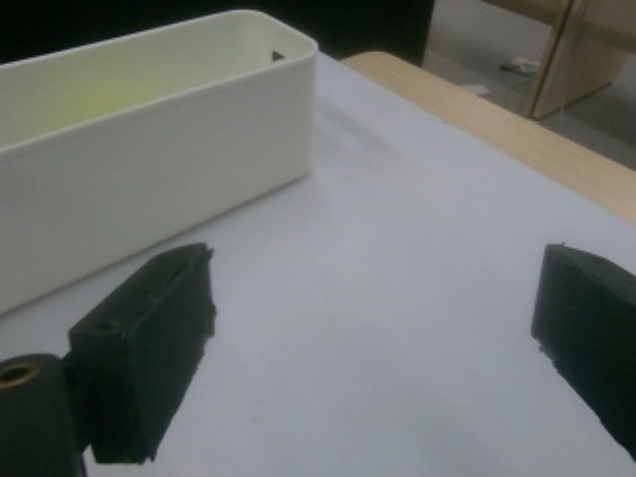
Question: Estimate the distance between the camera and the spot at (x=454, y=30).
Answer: Around 2302 millimetres.

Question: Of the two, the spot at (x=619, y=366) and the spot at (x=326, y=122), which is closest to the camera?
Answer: The spot at (x=619, y=366).

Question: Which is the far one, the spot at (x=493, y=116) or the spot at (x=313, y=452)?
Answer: The spot at (x=493, y=116).

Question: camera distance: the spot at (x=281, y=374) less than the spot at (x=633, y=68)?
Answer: Yes.

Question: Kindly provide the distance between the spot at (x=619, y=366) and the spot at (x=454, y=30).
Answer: Around 2602 millimetres.

